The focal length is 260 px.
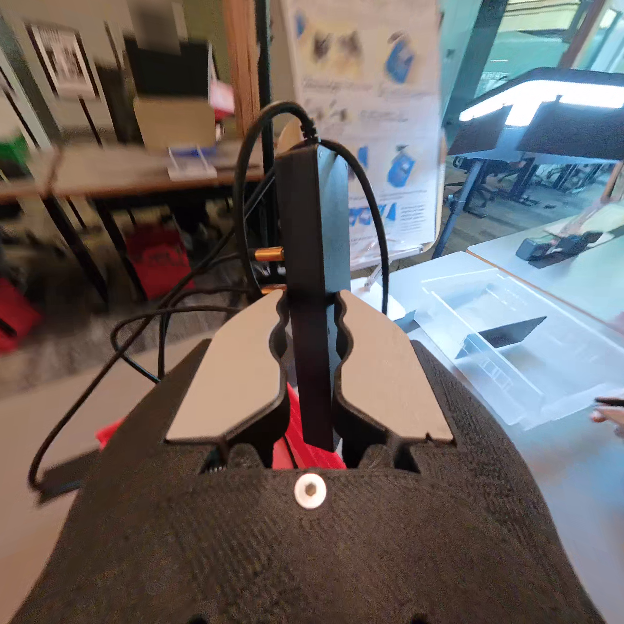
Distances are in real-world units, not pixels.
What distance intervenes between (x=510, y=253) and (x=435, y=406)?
3.440ft

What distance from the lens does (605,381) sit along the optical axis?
45.0cm

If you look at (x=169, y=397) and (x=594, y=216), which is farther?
(x=594, y=216)

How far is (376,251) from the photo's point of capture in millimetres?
494

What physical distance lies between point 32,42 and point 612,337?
295.8cm

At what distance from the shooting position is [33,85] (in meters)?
3.456

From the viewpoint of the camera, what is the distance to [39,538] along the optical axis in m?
0.301

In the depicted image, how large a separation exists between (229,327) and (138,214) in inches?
118.65

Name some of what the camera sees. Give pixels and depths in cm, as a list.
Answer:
- black USB hub [304,219]: 12.3 cm

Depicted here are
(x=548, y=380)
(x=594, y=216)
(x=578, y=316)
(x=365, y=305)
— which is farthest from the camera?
(x=594, y=216)

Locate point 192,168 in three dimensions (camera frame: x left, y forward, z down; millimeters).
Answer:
(630, 1381, -758)

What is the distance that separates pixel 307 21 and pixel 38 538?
71.8 cm

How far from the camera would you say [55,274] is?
181.4cm

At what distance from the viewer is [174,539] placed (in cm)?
4.3

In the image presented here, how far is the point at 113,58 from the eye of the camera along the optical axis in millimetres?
3969

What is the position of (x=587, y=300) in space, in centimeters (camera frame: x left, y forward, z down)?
(-73.7, 70.1, -3.0)

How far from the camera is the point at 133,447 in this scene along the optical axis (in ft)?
0.198

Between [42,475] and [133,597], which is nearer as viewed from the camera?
[133,597]
